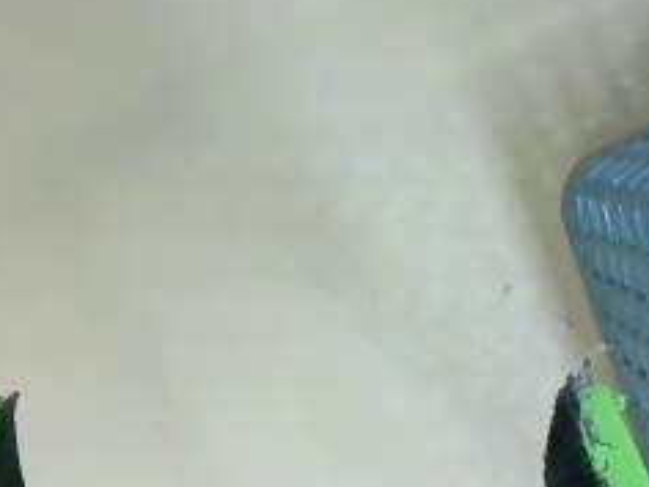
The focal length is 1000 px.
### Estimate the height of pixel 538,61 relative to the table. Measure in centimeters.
0.0 centimetres.

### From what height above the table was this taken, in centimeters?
31.6 centimetres.

